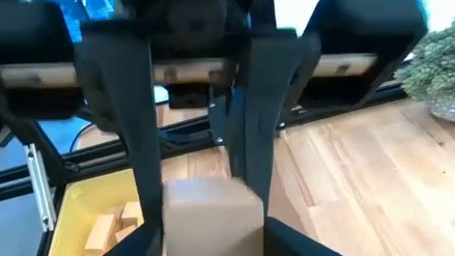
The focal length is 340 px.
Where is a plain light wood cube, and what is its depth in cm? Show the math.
Position in the image: (211, 205)
Opposite edges: (165, 238), (262, 230)
Apparent span = sqrt((262 - 165)**2 + (238 - 230)**2) = 97 px
Actual span ~ 2.8 cm
Distance = focal length * actual span / apparent span = 340 * 2.8 / 97 = 9.8 cm
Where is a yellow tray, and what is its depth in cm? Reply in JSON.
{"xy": [98, 193], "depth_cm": 53.4}
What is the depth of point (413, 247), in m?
0.386
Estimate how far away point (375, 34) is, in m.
0.137
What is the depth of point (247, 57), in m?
0.139
